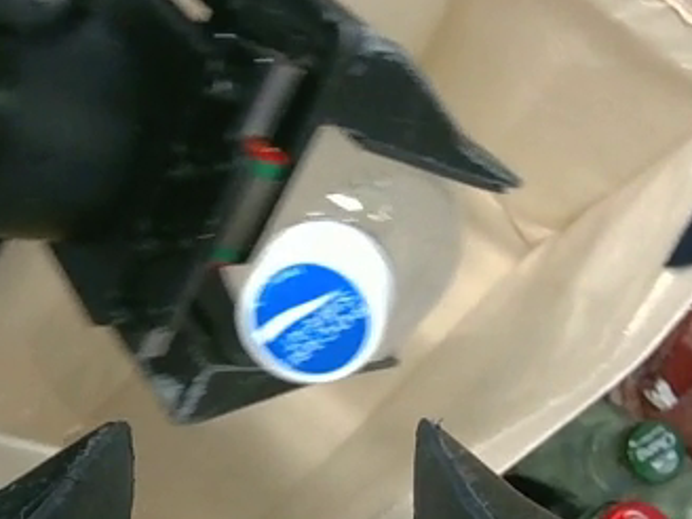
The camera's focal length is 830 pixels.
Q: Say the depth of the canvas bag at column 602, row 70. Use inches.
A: 15.0 in
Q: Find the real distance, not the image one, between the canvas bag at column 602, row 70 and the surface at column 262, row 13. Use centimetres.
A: 23.2 cm
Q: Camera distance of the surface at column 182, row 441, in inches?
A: 18.5 in
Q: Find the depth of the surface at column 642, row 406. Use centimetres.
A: 50.9 cm
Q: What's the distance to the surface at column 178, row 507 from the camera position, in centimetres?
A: 45.8 cm
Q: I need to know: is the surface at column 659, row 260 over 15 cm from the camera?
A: yep
